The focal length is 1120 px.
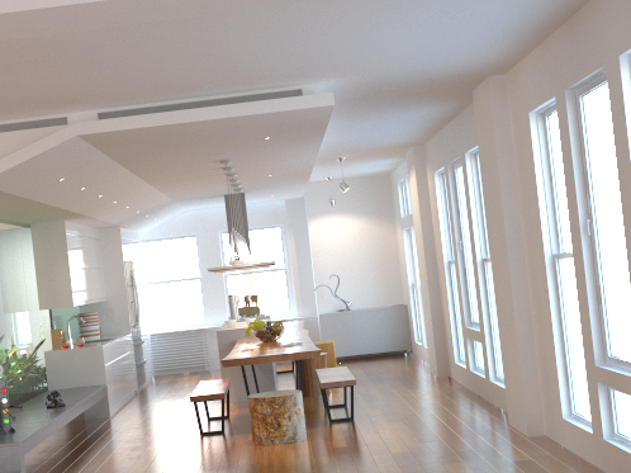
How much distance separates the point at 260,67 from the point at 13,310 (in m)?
5.35

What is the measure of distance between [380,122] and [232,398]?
12.9ft

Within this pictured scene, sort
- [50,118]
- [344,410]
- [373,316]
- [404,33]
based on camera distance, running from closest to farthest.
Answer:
[404,33] < [50,118] < [344,410] < [373,316]

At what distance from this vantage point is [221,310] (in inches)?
694

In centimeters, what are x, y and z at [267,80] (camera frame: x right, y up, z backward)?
(-32, 104, -756)

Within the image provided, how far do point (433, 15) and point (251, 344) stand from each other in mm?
6106

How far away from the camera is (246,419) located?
11143 millimetres

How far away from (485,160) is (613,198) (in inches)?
101

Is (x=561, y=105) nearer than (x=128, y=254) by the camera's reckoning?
Yes

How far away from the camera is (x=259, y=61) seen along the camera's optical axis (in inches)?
270

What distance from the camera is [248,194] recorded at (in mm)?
15517

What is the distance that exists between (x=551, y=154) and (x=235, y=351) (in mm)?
4059

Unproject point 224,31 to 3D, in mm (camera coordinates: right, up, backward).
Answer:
(-475, 1071, -5884)

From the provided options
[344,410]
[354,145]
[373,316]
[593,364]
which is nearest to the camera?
[593,364]

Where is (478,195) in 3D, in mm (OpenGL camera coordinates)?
(1498, 372, -10639)

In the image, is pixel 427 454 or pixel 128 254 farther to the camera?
pixel 128 254

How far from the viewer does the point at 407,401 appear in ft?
37.1

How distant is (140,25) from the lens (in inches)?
217

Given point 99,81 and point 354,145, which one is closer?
point 99,81

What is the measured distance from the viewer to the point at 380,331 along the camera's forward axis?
16.7 metres

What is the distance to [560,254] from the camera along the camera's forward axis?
25.5 ft

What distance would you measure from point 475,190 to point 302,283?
727cm

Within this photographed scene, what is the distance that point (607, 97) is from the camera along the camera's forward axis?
645 cm
